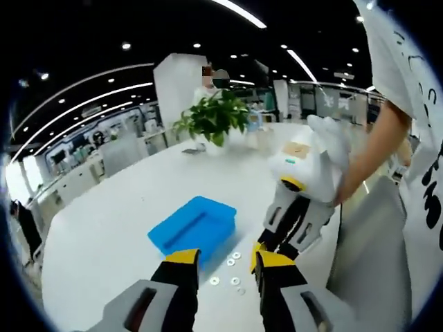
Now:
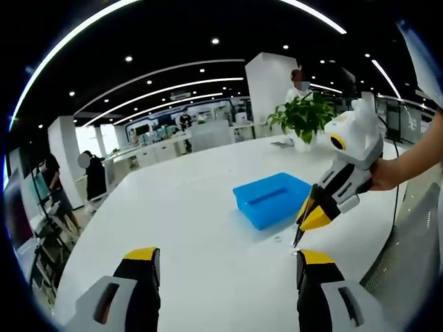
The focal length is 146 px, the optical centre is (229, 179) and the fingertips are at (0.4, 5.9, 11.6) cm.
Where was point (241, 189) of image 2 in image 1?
[155, 232]
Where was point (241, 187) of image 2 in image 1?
[155, 228]
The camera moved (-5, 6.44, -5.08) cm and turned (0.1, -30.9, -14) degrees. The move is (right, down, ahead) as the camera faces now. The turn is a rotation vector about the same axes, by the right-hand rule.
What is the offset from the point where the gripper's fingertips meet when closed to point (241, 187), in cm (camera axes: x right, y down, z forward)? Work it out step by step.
Same point in image 1: (155, 228)
Lens distortion: too large to triangulate
Depth by eye ≈ 37.1 cm
Right of the camera = (x - centre x) * depth / focal length = (241 - 229) * 37.1 / 146 = 3.0 cm
Down from the camera = (y - centre y) * depth / focal length = (187 - 179) * 37.1 / 146 = 2.0 cm
From the fingertips = (right, down, depth) - fingertips = (3.0, 2.0, 37.1) - (0.4, 5.9, 11.6) = (2.6, -3.9, 25.5) cm
Between the fingers? no
